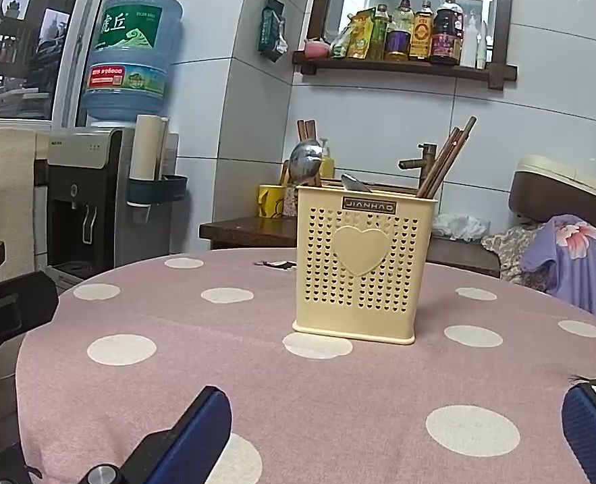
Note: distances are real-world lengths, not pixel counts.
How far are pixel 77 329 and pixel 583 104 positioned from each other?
4.728 ft

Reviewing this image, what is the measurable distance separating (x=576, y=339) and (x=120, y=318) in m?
0.561

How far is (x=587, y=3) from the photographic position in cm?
100.3

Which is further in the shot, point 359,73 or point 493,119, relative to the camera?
point 359,73

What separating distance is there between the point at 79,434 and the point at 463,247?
41.99 inches

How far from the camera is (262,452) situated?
241 millimetres

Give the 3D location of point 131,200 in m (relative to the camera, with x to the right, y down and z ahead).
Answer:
(-0.449, -0.112, 1.043)

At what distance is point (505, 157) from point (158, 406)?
4.160 feet

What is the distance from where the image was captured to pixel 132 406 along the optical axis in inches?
10.97

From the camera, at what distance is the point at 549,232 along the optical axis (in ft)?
2.597

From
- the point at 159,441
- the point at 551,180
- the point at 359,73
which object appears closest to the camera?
the point at 159,441

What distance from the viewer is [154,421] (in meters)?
0.263

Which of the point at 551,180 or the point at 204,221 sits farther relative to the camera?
the point at 204,221

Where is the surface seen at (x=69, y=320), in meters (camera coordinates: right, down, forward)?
(-0.270, 0.083, 0.423)

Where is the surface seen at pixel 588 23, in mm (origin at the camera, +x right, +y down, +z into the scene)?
(924, -785, 1015)

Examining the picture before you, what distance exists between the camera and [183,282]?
606 millimetres

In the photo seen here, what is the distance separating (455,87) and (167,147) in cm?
93.6

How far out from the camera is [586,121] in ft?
3.526

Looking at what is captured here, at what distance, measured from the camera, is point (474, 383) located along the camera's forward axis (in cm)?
33.4

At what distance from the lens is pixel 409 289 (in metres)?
0.412

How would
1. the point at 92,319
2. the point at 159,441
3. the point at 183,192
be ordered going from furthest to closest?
the point at 183,192 → the point at 92,319 → the point at 159,441

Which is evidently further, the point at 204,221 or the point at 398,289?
the point at 204,221

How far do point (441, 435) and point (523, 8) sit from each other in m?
1.424
